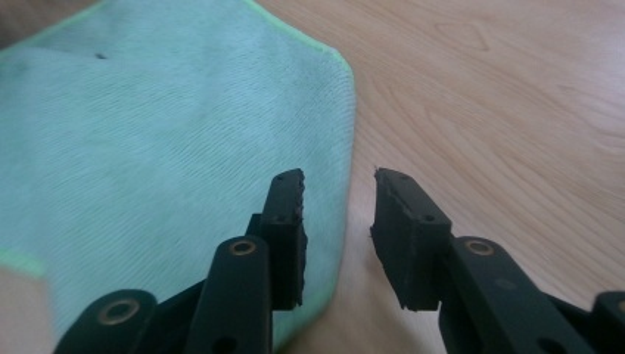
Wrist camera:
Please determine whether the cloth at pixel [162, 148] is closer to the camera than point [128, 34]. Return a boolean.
true
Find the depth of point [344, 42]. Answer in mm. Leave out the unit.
180
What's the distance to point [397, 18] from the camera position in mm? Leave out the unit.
182
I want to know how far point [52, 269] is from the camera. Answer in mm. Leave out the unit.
138
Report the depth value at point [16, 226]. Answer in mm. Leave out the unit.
144
